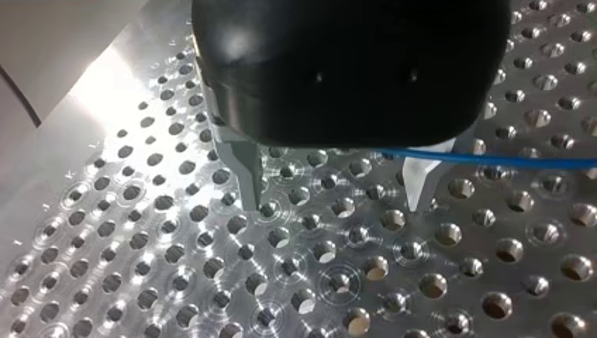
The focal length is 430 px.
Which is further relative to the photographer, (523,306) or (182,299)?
(182,299)

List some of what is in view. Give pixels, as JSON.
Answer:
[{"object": "cable", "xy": [493, 161]}]

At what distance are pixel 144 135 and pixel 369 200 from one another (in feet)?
0.41

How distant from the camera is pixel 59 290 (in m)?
0.18

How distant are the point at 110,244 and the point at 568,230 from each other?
0.18 metres

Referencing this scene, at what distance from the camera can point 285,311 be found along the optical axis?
0.15 m

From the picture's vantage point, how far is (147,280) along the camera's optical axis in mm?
175

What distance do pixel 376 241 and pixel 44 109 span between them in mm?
234

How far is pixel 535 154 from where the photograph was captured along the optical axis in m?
0.16

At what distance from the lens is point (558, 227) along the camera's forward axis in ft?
0.48

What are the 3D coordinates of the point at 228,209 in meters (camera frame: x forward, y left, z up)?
(0.185, 0.032, -0.012)

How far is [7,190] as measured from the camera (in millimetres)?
227

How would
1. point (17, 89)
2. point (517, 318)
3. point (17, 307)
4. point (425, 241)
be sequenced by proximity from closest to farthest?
point (517, 318), point (425, 241), point (17, 307), point (17, 89)

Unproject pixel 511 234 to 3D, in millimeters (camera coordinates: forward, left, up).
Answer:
(149, -72, -18)

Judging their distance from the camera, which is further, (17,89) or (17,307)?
(17,89)

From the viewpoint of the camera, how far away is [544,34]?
19.4 cm

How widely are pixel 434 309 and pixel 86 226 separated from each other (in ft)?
0.51

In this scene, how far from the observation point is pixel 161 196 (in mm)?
198
